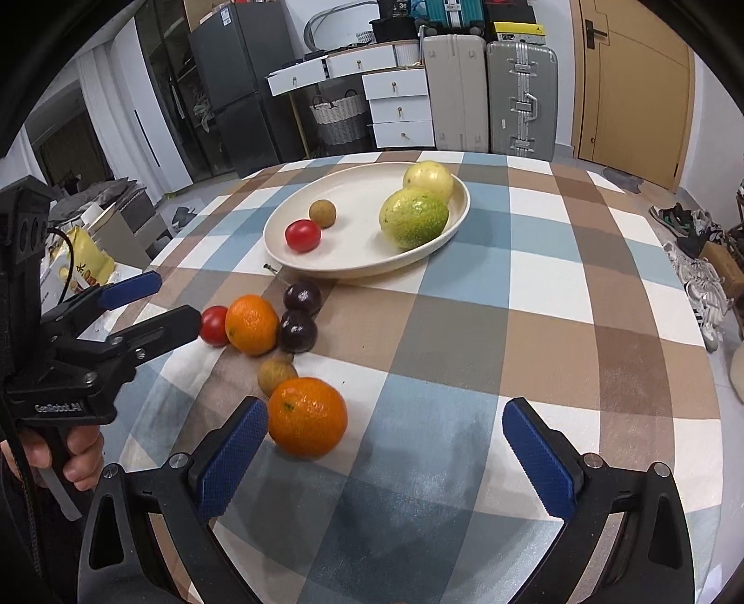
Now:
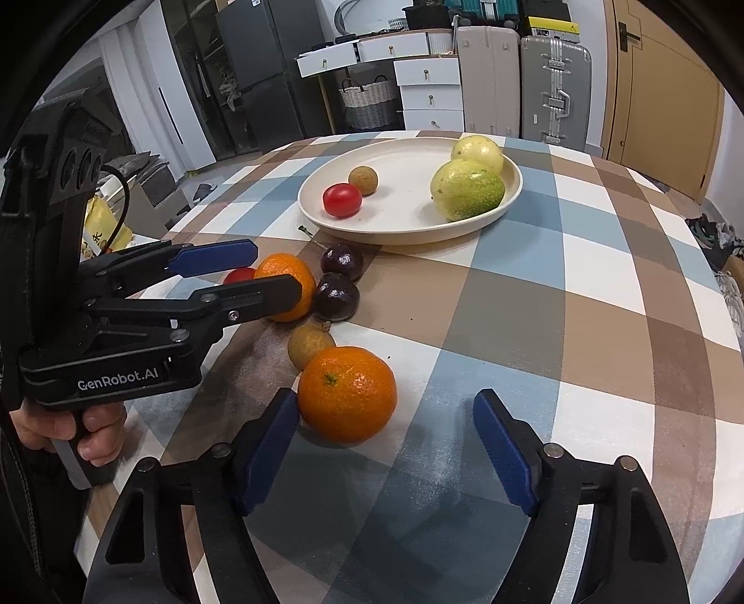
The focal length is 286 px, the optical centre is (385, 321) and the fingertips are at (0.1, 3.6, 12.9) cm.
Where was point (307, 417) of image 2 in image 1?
[275, 438]
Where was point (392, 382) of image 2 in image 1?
[341, 405]
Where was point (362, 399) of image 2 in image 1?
[315, 422]
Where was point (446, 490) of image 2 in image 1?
[396, 495]
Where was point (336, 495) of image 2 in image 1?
[304, 500]
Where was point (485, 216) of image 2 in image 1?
[433, 243]
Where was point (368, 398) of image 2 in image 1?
[319, 420]
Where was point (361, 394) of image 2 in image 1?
[313, 417]
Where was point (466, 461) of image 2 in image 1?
[413, 470]
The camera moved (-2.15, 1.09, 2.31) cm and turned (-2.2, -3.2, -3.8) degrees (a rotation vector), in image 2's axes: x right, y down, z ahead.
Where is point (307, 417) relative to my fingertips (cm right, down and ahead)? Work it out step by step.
In image 1: (275, 438)
Lens distortion: too large to triangulate
Estimated depth: about 12.1 cm
Right of the camera: about -3.6 cm
Down from the camera: about 4.4 cm
Offset = (right, down, depth) - fingertips = (-3.6, 4.4, 12.1) - (0.1, 3.6, 12.9) = (-3.7, 0.8, -0.8) cm
Would the fingertips close on that exact spot? maybe
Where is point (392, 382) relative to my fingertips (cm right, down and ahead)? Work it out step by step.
In image 1: (341, 405)
Lens distortion: small
Without the rotation = (341, 405) rotated by (2.2, 3.2, 3.8) degrees = (353, 390)
Parallax in x = 353 - 392 = -39 px
Pixels from centre = 353 - 385 = -32 px
Depth = (focal length * move right - pixels from centre * move ahead) / parallax = (286 * (-2.15) - (-32) * 2.31) / (-39) = (-614.9 - (-73.92)) / (-39) = -540.98 / (-39) = 13.9 cm
Right of the camera = (x - centre x) * depth / focal length = (392 - 385) * 13.9 / 286 = 0.3 cm
Down from the camera = (y - centre y) * depth / focal length = (382 - 321) * 13.9 / 286 = 3.0 cm
Offset = (right, down, depth) - fingertips = (0.3, 3.0, 13.9) - (0.1, 3.6, 12.9) = (0.2, -0.6, 1.0) cm
Would the fingertips close on that exact spot? maybe
